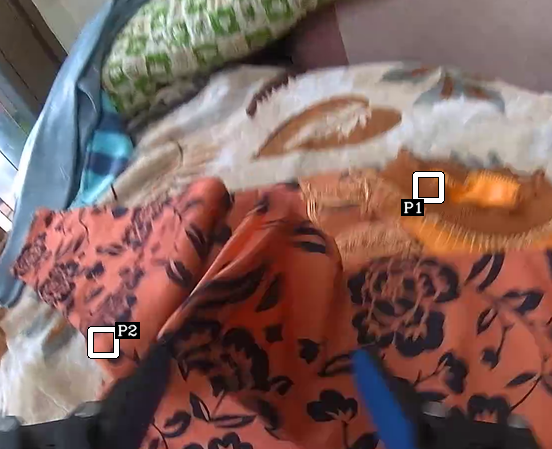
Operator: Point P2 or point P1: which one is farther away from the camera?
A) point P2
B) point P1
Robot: B) point P1
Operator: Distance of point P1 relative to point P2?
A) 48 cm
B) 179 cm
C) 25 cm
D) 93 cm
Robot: C) 25 cm
